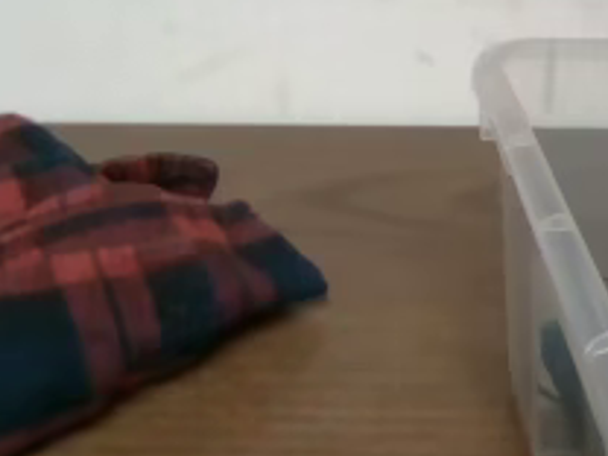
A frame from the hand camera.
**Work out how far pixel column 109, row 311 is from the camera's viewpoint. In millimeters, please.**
About 370 mm from the camera.

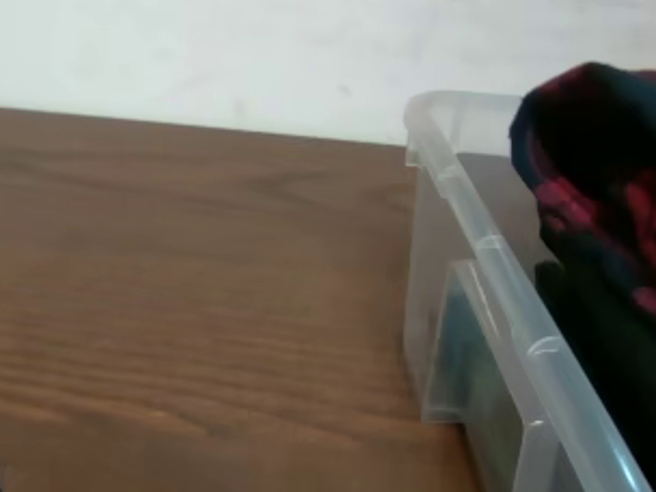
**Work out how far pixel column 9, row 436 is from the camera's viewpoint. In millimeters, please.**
About 311 mm from the camera.

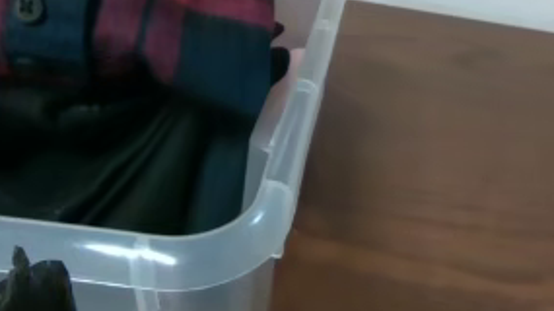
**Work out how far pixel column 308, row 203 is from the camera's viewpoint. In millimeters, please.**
About 372 mm from the camera.

